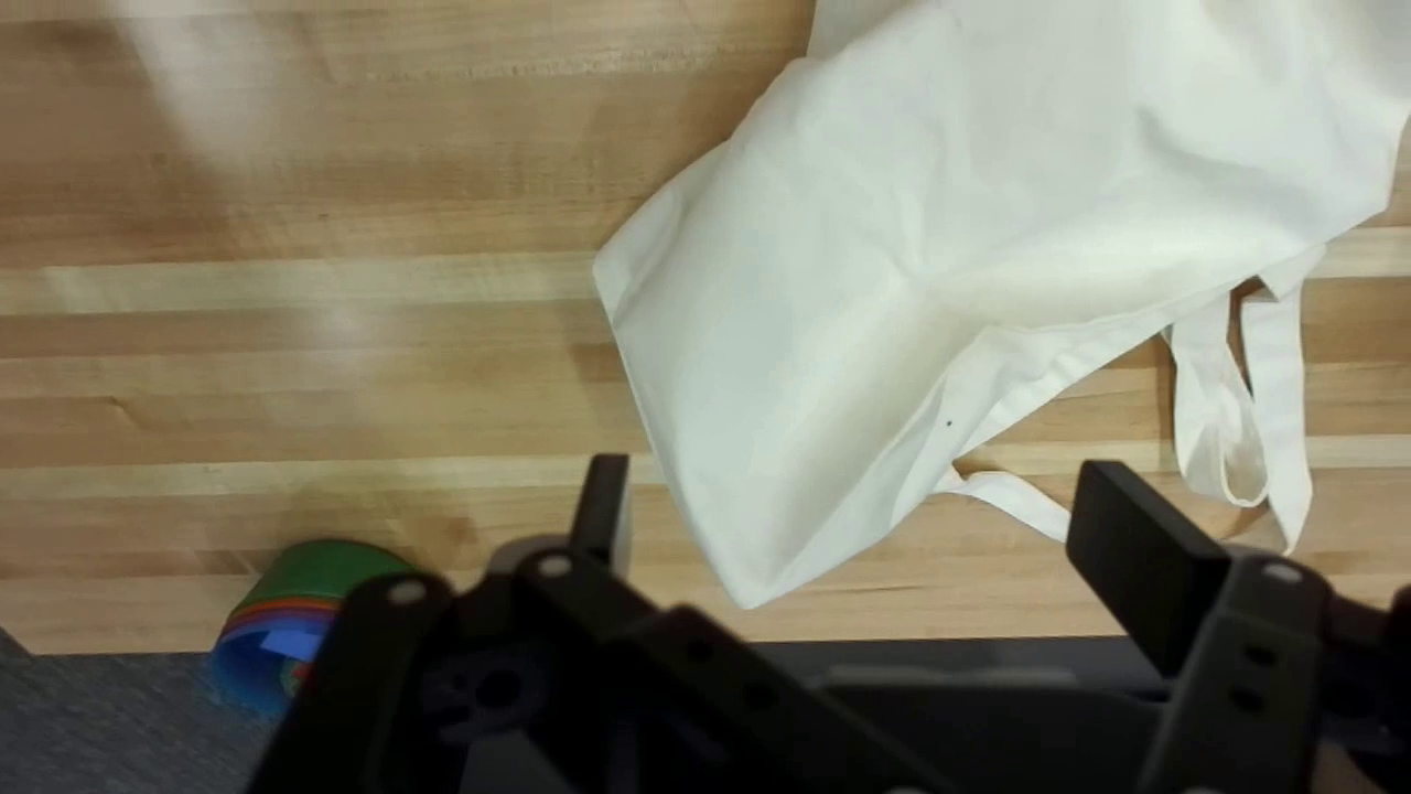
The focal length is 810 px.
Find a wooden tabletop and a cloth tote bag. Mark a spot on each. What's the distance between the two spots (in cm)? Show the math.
Wooden tabletop: at (310, 398), depth ≈ 41.5 cm
Cloth tote bag: at (816, 309), depth ≈ 27.0 cm
Difference across the image ≈ 24.2 cm
Depth difference = 41.5 - 27.0 = 14.5 cm
Total distance = √(difference across the image² + depth difference²) = √(24.2² + 14.5²) = 28.2 cm
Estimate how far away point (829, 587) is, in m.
0.536
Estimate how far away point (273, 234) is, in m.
0.351
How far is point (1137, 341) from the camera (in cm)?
35.6
